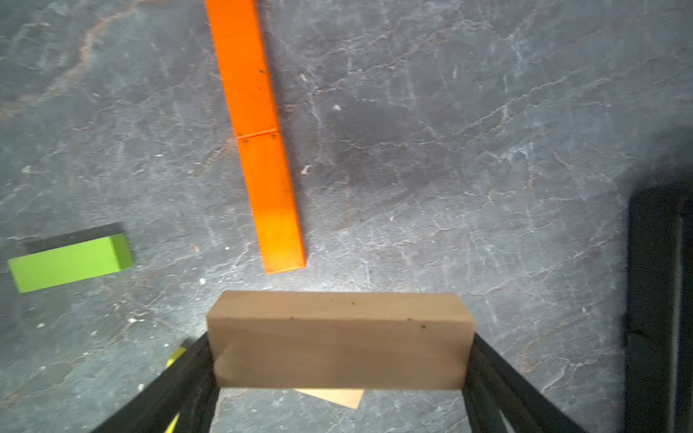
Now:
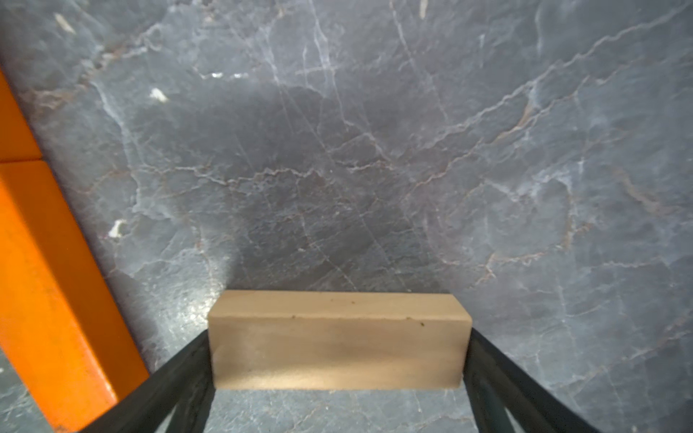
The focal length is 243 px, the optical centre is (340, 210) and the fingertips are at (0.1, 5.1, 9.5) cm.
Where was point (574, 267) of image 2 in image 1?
[534, 199]
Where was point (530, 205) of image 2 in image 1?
[508, 164]
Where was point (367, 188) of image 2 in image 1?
[428, 153]
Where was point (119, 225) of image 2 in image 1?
[307, 168]
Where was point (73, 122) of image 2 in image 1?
[297, 118]
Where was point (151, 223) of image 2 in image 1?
[323, 167]
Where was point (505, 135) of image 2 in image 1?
[493, 129]
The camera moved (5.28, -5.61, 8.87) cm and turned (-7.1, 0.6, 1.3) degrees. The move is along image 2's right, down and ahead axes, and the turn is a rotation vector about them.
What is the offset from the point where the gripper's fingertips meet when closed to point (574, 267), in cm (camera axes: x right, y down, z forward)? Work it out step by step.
Match in image 1: (534, 199)
Lens distortion: small
Without the rotation = (534, 199) rotated by (7.1, -0.6, -1.3) degrees = (532, 164)
Shift in y = 164 - 267 = -103 px
Pixels from centre = 164 - 210 = -46 px
Depth = (focal length * move down - pixels from centre * move ahead) / shift = (243 * (-5.61) - (-46) * 8.87) / (-103) = (-1363.23 - (-408.02)) / (-103) = -955.21 / (-103) = 9.3 cm
Right of the camera ~ 9.0 cm
Down from the camera ~ 2.0 cm
Offset = (right, down, depth) - fingertips = (9.0, 2.0, 9.3) - (0.1, 5.1, 9.5) = (8.9, -3.1, -0.2) cm
Is that point where the fingertips would close? no
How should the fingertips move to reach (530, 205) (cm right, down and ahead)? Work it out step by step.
Match in image 1: (508, 164)
Lens distortion: small, but non-square pixels can throw off triangulation
Depth by eye ~ 9.1 cm
Right of the camera = (x - centre x) * depth / focal length = (530 - 340) * 9.1 / 243 = 7.1 cm
Down from the camera = (y - centre y) * depth / focal length = (205 - 210) * 9.1 / 243 = -0.2 cm
Offset = (right, down, depth) - fingertips = (7.1, -0.2, 9.1) - (0.1, 5.1, 9.5) = (7.0, -5.3, -0.4) cm
Is that point where the fingertips would close? no
